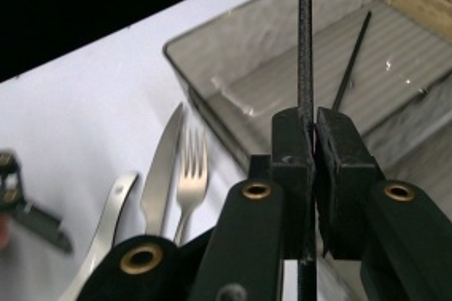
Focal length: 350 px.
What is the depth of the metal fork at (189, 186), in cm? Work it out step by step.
Actual span ≈ 2.3 cm
Endpoints: (177, 185), (205, 188)
Span in the image = √((205 - 177)² + (188 - 185)²) = 28 px
Distance = focal length × actual span / span in the image = 350 × 2.3 / 28 = 28.7 cm
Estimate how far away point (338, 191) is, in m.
0.072
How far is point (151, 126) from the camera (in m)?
0.312
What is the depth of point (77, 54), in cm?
38.2
